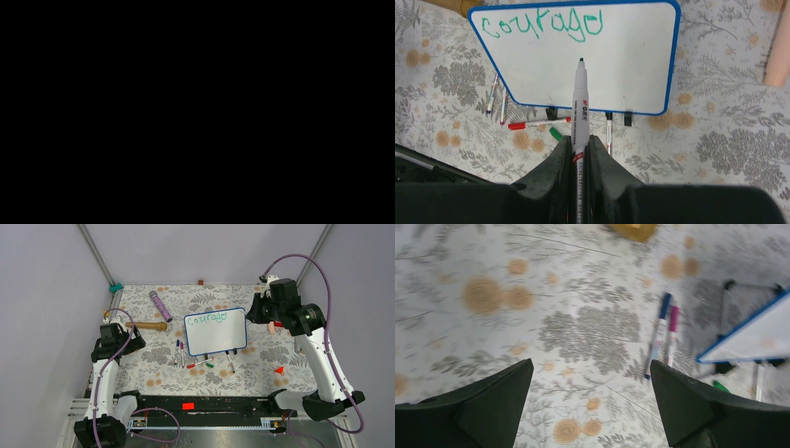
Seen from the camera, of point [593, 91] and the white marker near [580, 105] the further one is point [593, 91].
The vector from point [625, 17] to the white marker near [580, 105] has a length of 20.6 centimetres.
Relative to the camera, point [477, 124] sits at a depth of 54.7 centimetres.
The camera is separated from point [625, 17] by 30.8 centimetres.
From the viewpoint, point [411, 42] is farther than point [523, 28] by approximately 24.0 centimetres.
